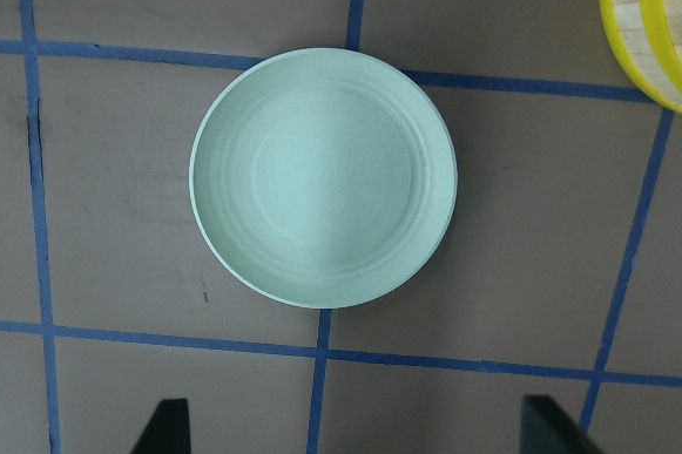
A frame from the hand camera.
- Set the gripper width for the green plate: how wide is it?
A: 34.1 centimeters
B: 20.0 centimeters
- B
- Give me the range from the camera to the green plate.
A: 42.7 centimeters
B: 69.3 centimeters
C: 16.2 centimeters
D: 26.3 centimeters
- A
